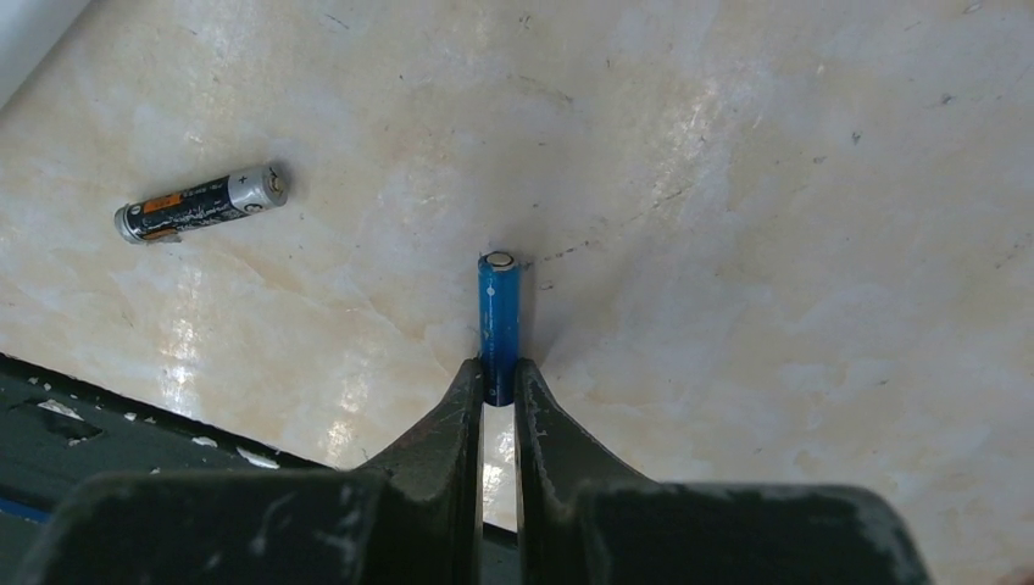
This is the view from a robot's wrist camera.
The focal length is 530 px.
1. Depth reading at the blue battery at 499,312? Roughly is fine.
13 centimetres
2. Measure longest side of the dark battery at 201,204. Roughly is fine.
4 centimetres
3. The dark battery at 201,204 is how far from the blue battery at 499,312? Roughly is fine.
7 centimetres
